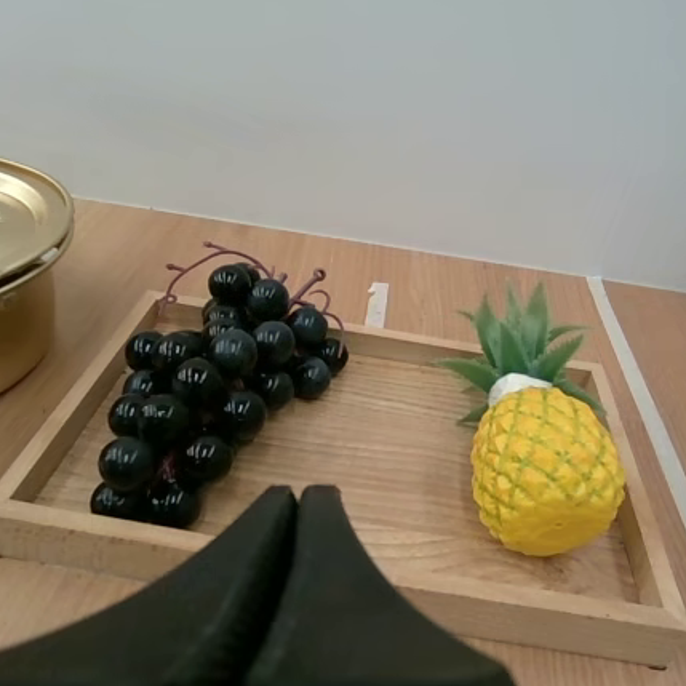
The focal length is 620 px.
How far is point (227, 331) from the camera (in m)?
0.27
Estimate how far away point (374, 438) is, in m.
0.30
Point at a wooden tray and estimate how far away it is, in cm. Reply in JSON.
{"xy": [384, 437], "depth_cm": 30.4}
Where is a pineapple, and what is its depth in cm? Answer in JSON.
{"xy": [547, 483], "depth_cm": 22.5}
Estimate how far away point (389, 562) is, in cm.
24.8
